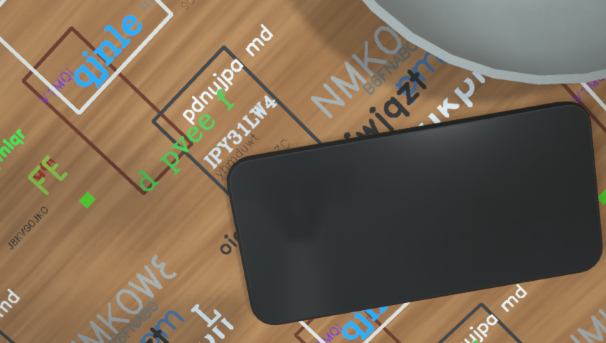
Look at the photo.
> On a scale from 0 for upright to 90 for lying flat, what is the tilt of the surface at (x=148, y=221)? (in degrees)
90°
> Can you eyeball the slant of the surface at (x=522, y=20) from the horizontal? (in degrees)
34°
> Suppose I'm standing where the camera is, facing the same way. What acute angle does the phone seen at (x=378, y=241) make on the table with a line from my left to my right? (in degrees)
10°
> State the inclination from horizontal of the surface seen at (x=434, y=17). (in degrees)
42°
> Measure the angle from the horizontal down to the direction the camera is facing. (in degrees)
83°
